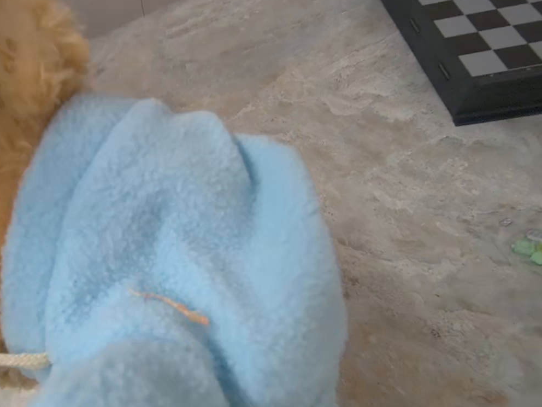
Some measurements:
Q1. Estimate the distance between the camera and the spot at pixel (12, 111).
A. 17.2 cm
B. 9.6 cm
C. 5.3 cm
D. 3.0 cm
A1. B

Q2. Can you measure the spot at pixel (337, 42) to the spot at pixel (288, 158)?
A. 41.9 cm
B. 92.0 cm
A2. A

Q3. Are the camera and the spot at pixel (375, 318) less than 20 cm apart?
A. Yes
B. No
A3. B

